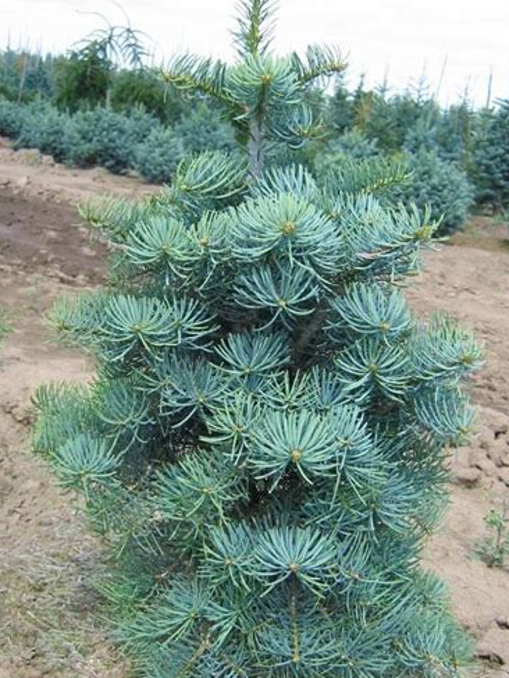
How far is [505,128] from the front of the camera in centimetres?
1735

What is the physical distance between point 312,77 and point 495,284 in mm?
7650

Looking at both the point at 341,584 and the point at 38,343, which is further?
the point at 38,343

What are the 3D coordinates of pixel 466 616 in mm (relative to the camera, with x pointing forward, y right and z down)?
(3496, 762, 994)

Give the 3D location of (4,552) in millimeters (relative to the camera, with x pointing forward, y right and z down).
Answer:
(3588, -920, 784)

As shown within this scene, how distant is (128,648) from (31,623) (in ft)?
1.33

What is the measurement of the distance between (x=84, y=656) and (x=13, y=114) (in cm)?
1779

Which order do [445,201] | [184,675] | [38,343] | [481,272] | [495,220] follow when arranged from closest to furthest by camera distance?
[184,675] → [38,343] → [481,272] → [445,201] → [495,220]

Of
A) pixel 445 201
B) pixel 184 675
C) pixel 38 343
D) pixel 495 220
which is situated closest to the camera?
pixel 184 675

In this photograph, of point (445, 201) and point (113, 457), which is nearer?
point (113, 457)

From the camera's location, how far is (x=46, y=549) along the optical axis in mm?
3623

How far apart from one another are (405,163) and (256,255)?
585 millimetres

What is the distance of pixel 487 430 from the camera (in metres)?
5.31

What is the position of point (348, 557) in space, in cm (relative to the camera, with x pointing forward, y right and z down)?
(255, 25, 57)

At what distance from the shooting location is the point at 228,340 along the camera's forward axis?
261cm

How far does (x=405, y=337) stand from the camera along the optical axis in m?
2.68

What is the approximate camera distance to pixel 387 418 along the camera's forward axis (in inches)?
107

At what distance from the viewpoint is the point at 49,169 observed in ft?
51.9

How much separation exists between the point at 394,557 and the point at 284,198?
1048 millimetres

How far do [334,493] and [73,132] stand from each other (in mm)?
15025

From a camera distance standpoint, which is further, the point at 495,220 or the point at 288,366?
the point at 495,220

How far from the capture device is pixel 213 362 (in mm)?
2715

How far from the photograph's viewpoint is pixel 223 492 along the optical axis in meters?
2.52
